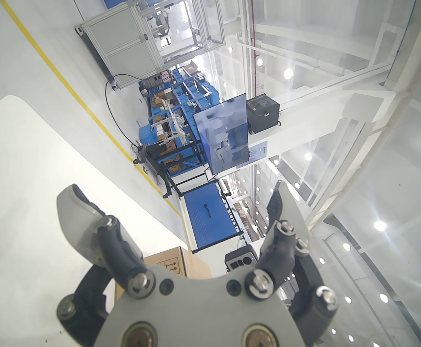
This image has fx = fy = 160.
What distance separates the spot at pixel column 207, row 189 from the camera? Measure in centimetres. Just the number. 420
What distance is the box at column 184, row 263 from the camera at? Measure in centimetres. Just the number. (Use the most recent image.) 33
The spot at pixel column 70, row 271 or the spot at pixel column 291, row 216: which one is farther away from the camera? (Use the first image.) spot at pixel column 70, row 271
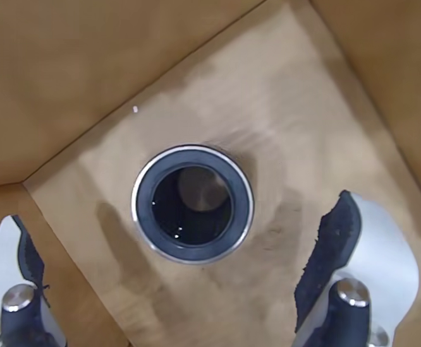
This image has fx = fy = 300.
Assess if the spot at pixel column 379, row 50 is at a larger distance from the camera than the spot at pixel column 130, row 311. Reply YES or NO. NO
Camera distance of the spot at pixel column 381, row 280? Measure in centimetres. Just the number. 8
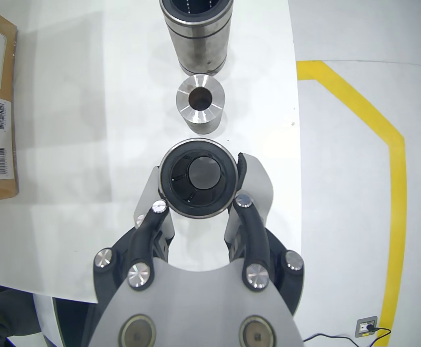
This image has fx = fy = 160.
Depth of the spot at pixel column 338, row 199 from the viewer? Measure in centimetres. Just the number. 71
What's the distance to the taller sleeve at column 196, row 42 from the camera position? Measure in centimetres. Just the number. 11
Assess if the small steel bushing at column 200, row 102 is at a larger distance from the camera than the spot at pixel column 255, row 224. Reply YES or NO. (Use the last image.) YES
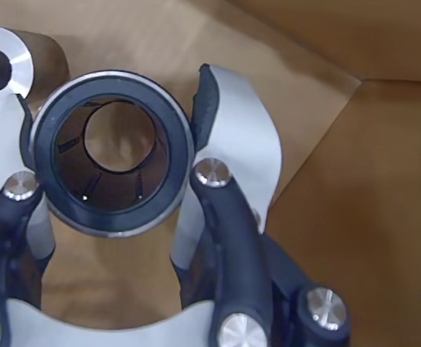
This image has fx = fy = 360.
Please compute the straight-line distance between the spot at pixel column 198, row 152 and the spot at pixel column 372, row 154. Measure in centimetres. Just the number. 9
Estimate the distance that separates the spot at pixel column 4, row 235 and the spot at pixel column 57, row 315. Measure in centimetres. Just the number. 17
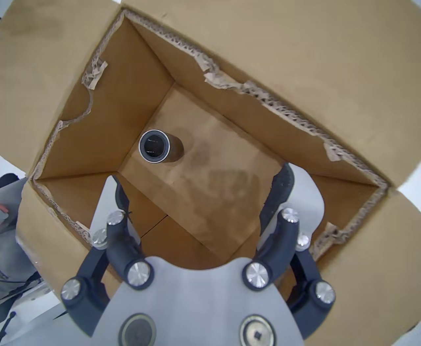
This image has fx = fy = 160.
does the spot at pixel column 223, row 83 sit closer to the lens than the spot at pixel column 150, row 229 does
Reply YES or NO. YES
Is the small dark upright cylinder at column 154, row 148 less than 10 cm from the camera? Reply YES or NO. NO
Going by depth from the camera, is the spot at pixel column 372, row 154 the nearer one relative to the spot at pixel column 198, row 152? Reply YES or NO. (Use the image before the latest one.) NO
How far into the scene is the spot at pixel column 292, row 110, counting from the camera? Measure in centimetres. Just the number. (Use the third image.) 16
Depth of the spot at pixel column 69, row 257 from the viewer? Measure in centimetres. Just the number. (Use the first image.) 24
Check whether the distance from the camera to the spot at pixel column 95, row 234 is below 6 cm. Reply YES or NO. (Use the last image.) NO
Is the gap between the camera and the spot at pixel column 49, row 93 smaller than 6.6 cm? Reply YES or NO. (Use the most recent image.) NO
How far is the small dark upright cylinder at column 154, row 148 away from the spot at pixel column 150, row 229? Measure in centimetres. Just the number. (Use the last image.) 13
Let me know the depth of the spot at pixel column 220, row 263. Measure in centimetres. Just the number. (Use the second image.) 19
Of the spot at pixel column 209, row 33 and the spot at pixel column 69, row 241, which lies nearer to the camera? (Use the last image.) spot at pixel column 209, row 33
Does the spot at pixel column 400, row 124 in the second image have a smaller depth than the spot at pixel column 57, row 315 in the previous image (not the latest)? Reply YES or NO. YES
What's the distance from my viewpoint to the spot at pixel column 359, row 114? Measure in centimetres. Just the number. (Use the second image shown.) 18
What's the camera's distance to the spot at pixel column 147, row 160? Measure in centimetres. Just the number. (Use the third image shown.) 18
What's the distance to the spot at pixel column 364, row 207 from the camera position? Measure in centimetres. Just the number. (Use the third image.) 70
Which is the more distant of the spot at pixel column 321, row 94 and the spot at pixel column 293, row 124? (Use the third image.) spot at pixel column 321, row 94
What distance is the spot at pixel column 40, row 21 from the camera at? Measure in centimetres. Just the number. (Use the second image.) 8
